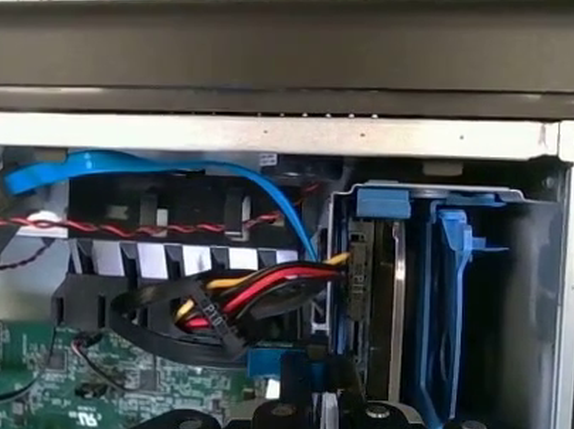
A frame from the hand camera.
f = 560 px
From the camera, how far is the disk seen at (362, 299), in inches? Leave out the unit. 7.1
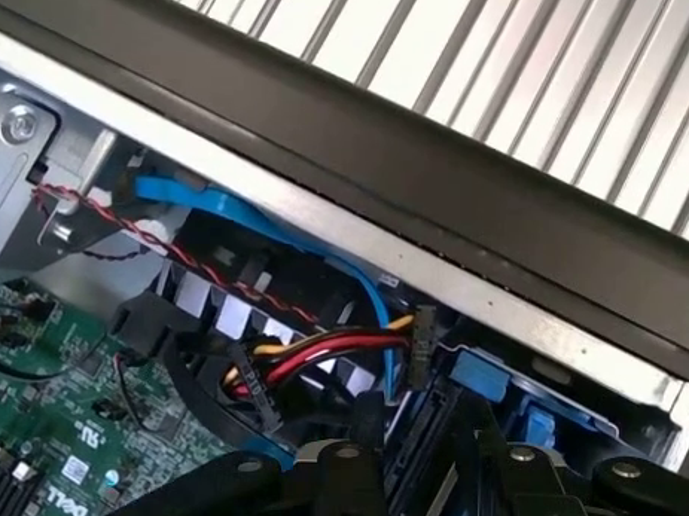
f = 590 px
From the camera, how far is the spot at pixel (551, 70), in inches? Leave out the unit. 13.8
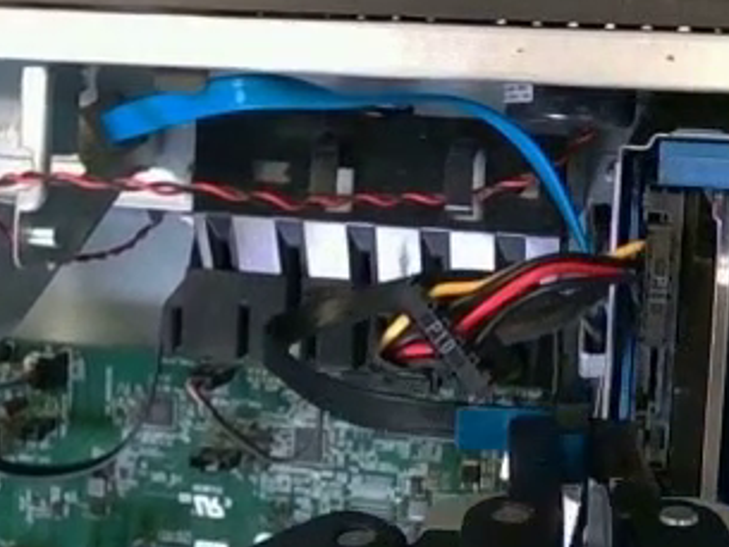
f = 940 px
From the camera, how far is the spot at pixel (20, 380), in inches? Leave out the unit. 14.5
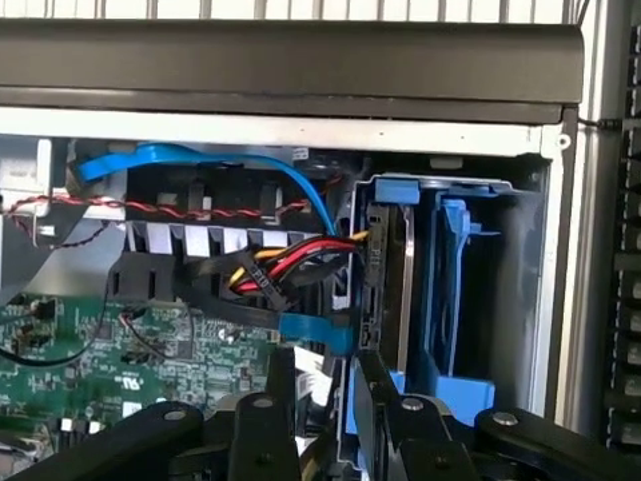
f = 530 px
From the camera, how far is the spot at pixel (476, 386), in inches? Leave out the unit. 8.1
